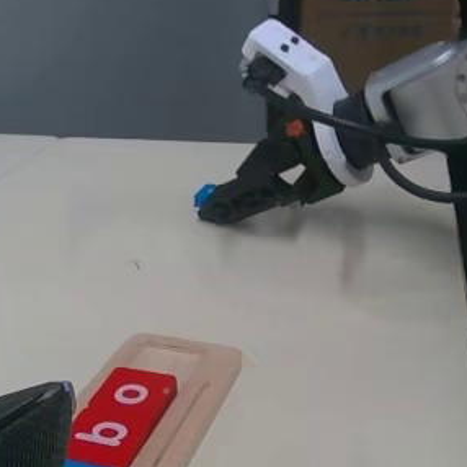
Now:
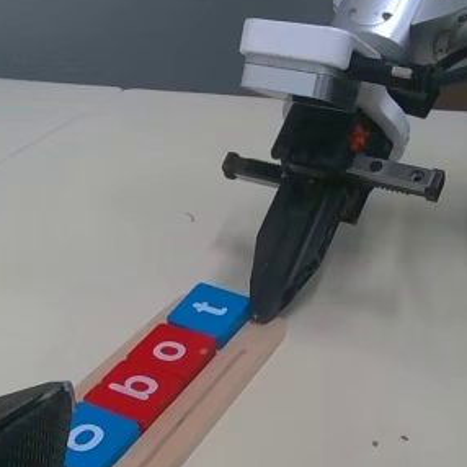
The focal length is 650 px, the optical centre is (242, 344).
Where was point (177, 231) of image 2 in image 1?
[129, 275]
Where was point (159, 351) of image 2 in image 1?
[121, 395]
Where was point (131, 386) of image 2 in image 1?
[99, 433]
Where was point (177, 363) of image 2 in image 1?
[141, 405]
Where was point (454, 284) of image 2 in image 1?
[407, 314]
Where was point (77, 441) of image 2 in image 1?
out of view
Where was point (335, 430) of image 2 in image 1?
[311, 462]
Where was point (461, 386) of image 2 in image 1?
[426, 410]
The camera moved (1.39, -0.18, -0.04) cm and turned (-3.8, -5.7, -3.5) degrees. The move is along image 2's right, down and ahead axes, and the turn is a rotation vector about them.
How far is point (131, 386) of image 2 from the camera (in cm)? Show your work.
In image 1: (99, 433)
Lens distortion: small
Corrected for the turn = (99, 433) rotated by (3.8, 5.7, 3.5) degrees = (163, 382)
Disparity in x = 163 − 131 = 32 px
Pixels from centre = 163 − 242 = -79 px
Depth = (focal length × move right − pixels from centre × move ahead) ÷ disparity = (650 × 1.39 − (-79) × (-0.04)) ÷ 32 = (903.5 − 3.16) ÷ 32 = 900.34 ÷ 32 = 28.1 cm
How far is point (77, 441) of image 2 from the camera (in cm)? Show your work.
In image 1: out of view, so can't triangulate
Depth ≈ 24.7 cm
